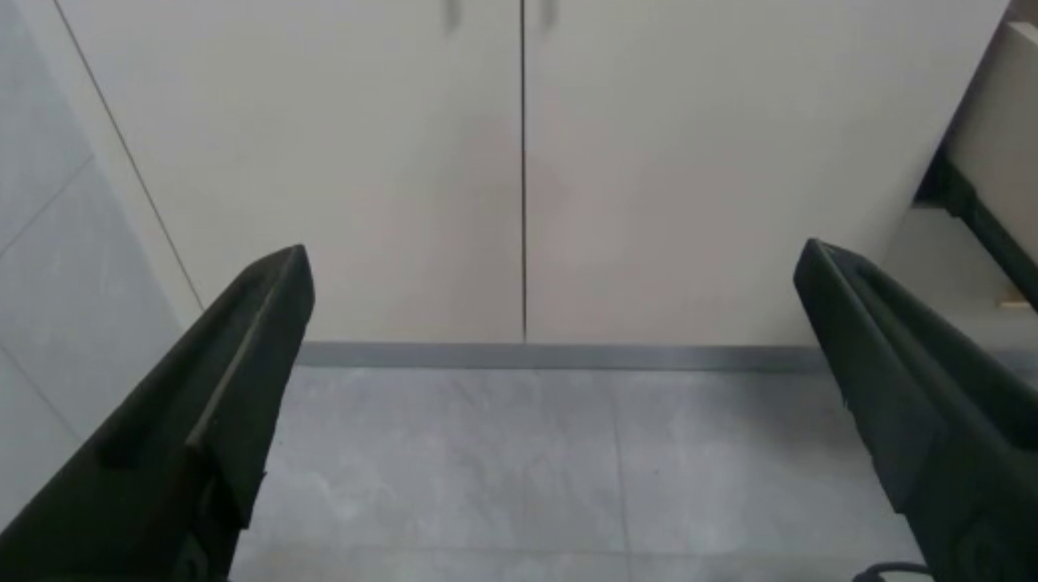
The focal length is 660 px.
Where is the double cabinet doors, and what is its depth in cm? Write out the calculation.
Position in the image: (713, 127)
Edge pixels: (123, 135), (940, 135)
Span in pixels = 940 - 123 = 817 px
True span ≈ 83.9 cm
Depth = focal length · true span / span in pixels = 660 · 83.9 / 817 = 67.8 cm
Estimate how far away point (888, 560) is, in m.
0.807
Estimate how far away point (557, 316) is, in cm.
87.0
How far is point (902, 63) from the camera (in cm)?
61.0
